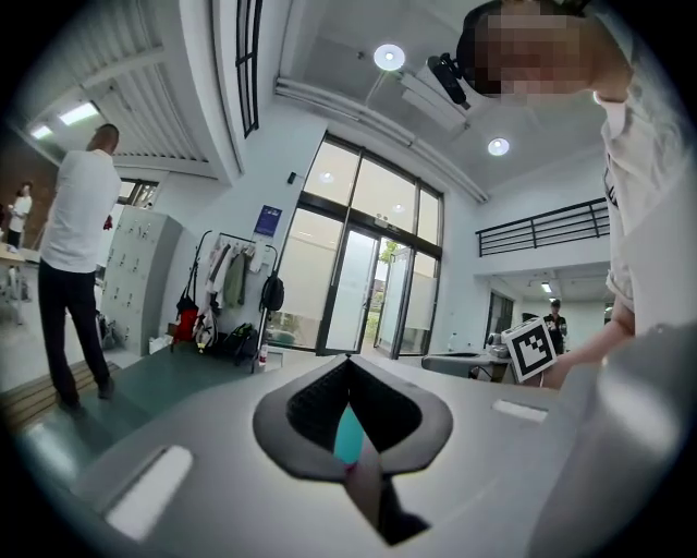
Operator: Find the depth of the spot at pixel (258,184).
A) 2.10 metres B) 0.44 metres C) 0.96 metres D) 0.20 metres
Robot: A
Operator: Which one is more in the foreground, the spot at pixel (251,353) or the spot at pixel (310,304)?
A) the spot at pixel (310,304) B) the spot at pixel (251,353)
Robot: B
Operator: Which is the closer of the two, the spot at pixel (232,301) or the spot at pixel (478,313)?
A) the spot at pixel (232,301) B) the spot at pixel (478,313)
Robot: A
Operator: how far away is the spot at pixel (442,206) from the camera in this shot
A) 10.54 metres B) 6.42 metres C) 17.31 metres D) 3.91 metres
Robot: D
